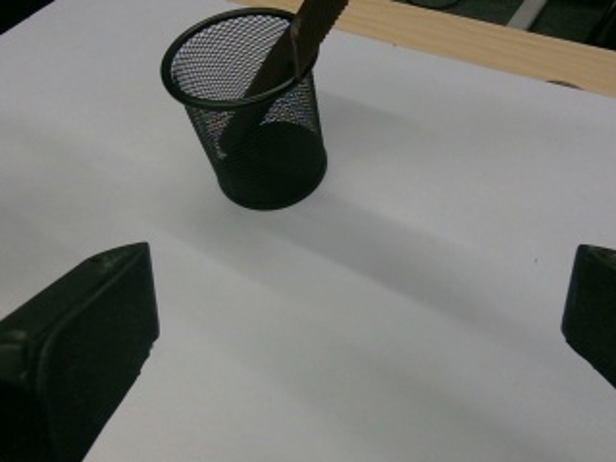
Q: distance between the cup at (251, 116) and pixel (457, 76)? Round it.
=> about 21 cm
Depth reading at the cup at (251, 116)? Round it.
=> about 22 cm
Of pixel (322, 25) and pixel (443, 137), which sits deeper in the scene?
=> pixel (443, 137)
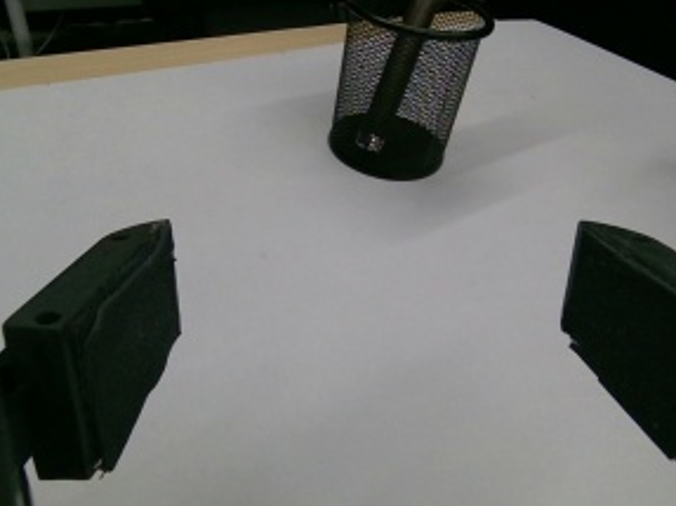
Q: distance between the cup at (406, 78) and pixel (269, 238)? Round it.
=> about 12 cm
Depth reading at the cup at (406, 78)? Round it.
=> about 29 cm
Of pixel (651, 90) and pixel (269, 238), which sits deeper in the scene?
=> pixel (651, 90)
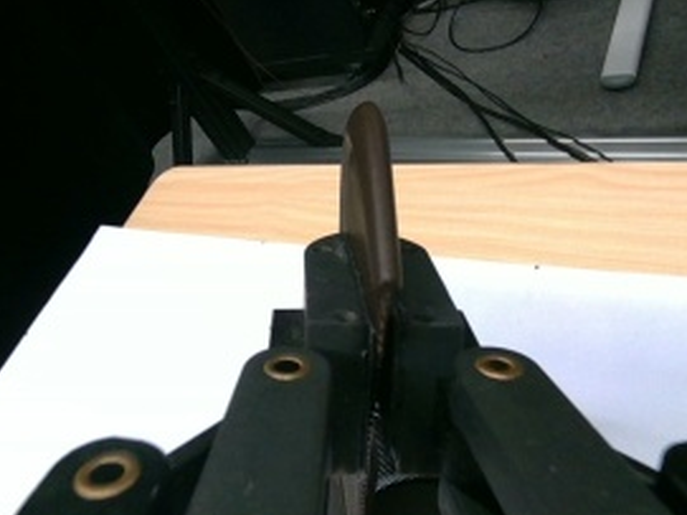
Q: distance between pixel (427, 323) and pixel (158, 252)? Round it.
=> about 42 cm
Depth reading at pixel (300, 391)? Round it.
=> about 7 cm
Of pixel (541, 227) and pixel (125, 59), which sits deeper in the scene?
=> pixel (125, 59)
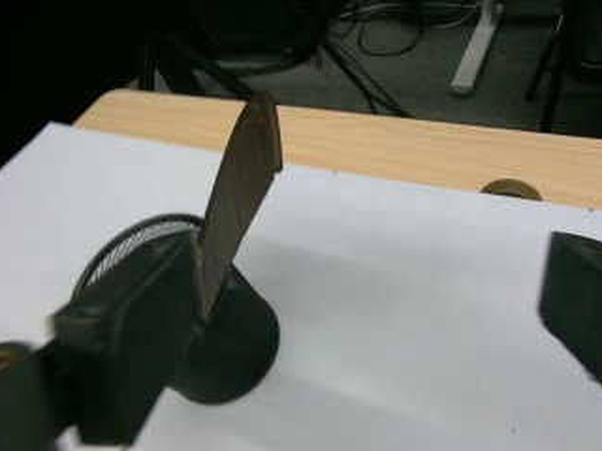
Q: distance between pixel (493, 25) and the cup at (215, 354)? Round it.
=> about 161 cm
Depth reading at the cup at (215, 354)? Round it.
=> about 22 cm
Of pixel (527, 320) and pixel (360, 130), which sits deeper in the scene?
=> pixel (360, 130)
